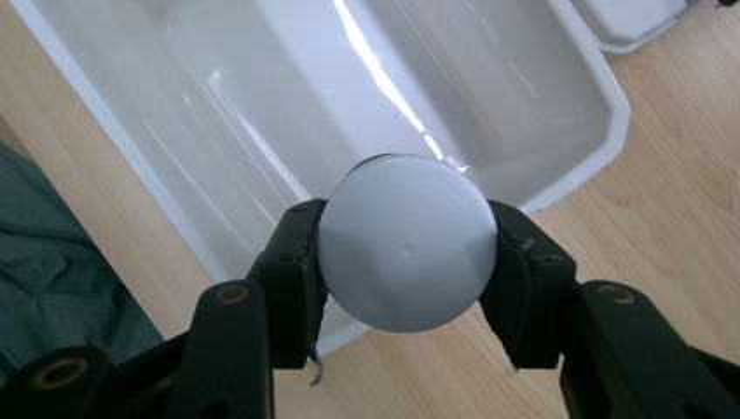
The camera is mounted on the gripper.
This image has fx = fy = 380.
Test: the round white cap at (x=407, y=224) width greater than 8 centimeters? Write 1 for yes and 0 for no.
0

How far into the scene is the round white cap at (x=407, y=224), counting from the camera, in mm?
83 millimeters

